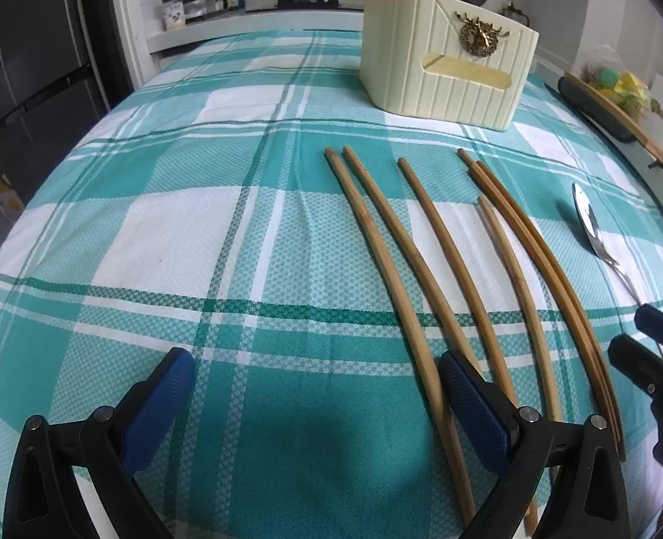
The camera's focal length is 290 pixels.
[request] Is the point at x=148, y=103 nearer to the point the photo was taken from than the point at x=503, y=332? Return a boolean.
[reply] false
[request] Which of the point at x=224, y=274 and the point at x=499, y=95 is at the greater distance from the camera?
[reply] the point at x=499, y=95
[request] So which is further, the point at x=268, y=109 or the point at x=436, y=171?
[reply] the point at x=268, y=109
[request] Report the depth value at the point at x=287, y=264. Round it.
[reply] 13 centimeters
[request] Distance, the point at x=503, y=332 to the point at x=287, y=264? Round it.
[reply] 11 centimeters
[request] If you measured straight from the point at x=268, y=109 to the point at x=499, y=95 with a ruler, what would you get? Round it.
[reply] 22 centimeters
